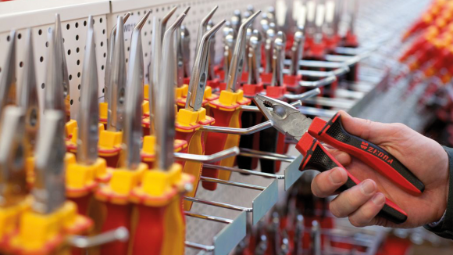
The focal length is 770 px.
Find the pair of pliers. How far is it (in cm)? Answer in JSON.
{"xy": [340, 141], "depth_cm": 75.8}
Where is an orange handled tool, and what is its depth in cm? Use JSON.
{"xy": [229, 109], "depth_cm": 74.7}
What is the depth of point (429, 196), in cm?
85.1
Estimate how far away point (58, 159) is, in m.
0.521
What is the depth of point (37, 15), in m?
0.687
